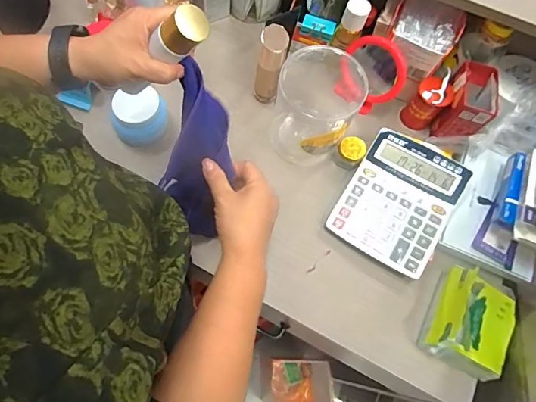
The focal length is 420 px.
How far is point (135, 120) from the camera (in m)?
0.616
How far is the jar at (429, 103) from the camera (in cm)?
66.1
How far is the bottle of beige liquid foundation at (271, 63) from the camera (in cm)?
64.9
